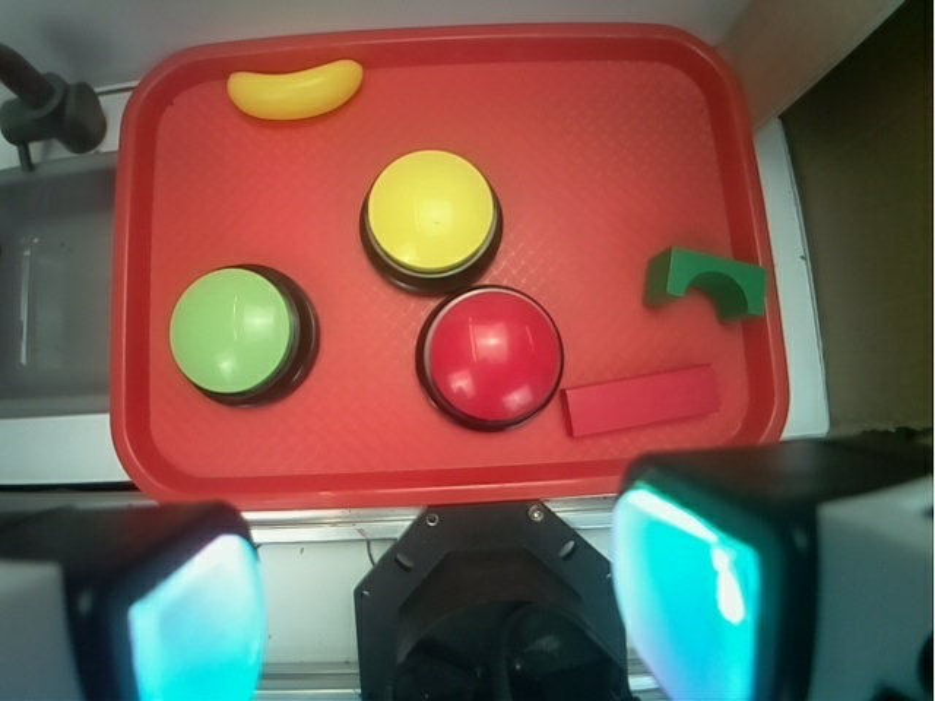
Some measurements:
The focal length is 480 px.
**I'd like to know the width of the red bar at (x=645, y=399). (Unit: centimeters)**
Approximately 3.0 cm

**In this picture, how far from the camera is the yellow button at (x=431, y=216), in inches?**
Approximately 10.3 in

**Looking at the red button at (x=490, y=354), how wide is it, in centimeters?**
Approximately 7.9 cm

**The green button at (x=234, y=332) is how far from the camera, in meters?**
Approximately 0.252 m

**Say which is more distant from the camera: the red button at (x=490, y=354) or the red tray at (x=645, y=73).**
The red tray

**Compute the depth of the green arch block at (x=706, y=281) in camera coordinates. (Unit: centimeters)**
Approximately 29.0 cm

